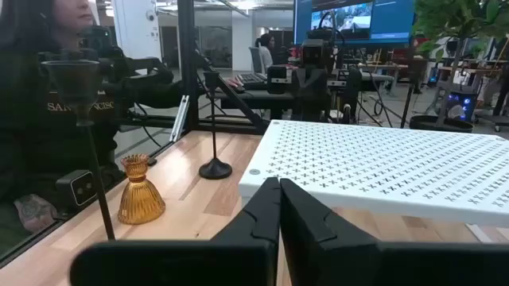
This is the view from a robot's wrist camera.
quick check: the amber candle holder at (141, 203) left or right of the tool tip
left
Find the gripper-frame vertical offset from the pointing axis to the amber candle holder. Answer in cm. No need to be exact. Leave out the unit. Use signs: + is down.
16
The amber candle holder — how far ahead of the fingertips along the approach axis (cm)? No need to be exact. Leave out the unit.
23
